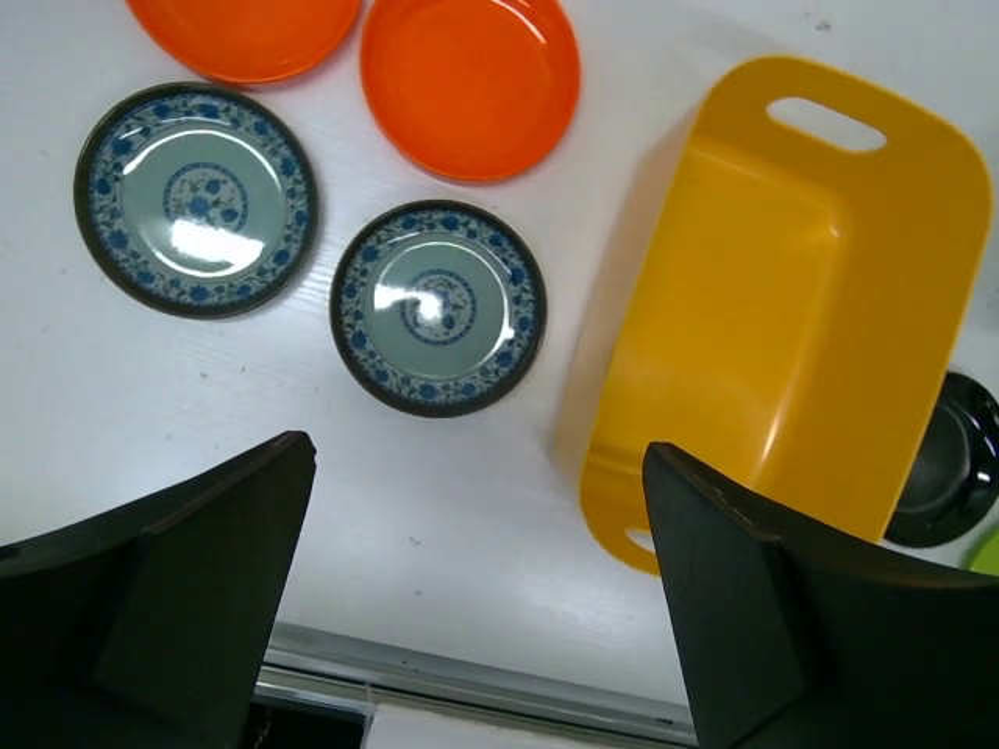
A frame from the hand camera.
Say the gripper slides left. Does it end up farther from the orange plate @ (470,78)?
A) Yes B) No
B
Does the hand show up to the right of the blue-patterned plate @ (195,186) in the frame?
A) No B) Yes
B
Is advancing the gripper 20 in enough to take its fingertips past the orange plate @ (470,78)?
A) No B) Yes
B
